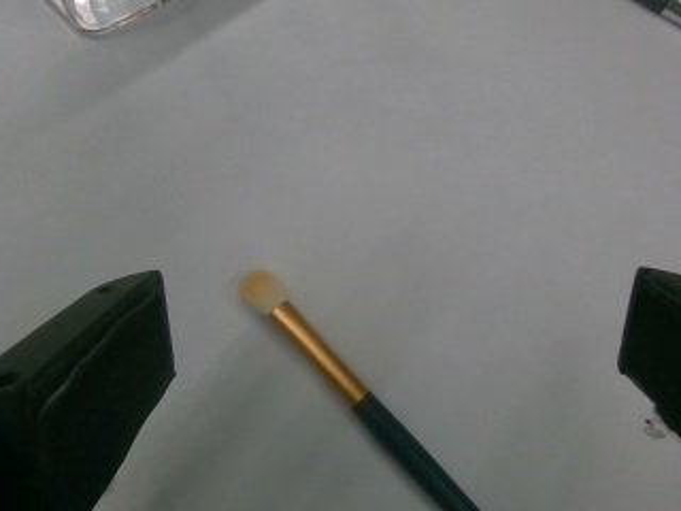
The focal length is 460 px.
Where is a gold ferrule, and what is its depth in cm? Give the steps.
Pixel: (288, 318)
Opposite edges: (279, 307), (359, 398)
Size in the image = √((359 − 279)² + (398 − 307)²) = 121 px
Actual size ≈ 3.5 cm
Depth = focal length × actual size ÷ size in the image = 460 × 3.5 ÷ 121 = 13.3 cm
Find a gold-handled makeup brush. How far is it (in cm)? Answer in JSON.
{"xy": [262, 292], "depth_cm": 13.6}
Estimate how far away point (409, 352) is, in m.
0.141
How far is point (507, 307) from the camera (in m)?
0.153
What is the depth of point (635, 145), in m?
0.190
